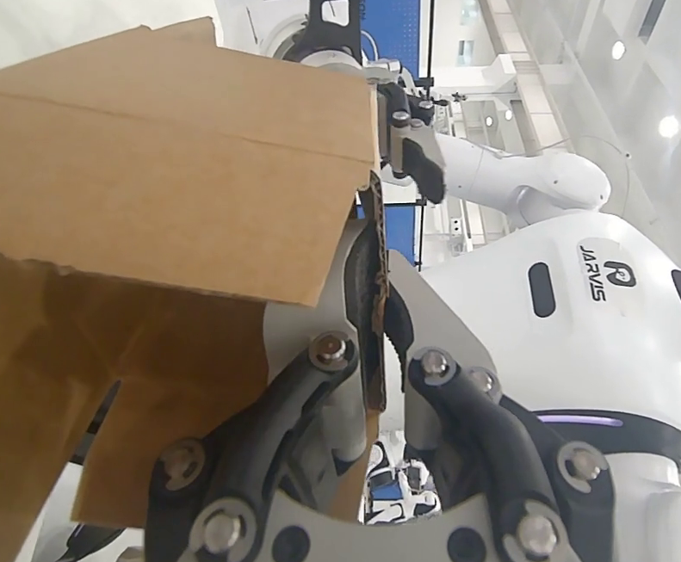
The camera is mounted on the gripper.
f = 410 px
The distance from the camera to the carton at (116, 175) is 3.3 inches.
As the crow flies, point (640, 367) to the carton at (116, 175) is 17.5 inches.
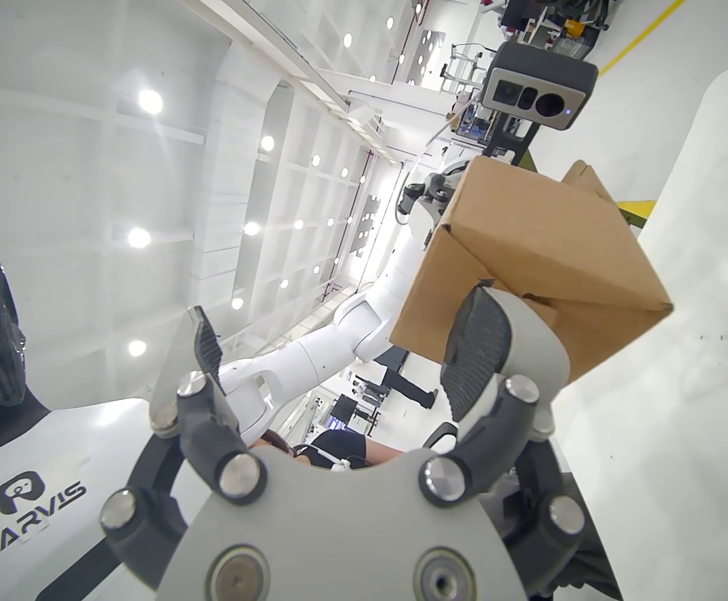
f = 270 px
The distance from the camera to the carton at (540, 250) is 3.7 inches.
As the crow flies, the carton at (540, 250) to point (347, 76) is 220.7 inches.
